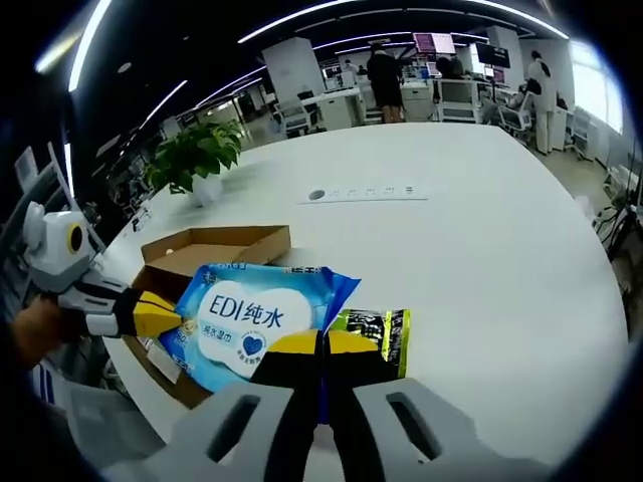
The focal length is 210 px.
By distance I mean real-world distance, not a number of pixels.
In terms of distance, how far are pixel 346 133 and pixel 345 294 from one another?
2.857 ft

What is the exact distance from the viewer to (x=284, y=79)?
4.272 metres

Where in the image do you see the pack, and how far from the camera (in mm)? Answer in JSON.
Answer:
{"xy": [246, 321], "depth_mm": 139}

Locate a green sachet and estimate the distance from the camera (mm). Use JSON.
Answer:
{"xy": [376, 331], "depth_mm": 225}

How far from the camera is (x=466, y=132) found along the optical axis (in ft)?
1.943

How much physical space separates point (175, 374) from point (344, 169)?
0.581 metres

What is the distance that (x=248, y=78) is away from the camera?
4.368 metres

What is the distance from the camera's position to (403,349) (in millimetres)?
197

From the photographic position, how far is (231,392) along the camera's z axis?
0.052 meters

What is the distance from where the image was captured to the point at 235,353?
12.4 cm

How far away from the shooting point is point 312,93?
176.38 inches

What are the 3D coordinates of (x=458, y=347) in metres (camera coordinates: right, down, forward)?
(0.152, 0.124, 0.176)

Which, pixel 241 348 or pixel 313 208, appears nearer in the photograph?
pixel 241 348

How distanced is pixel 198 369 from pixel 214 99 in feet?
22.687

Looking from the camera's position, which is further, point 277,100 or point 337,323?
point 277,100

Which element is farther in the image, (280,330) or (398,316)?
(398,316)

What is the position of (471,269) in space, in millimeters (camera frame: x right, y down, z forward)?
(209, 45, 240)

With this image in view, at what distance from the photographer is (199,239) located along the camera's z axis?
453 mm

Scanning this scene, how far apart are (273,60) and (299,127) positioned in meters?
3.064
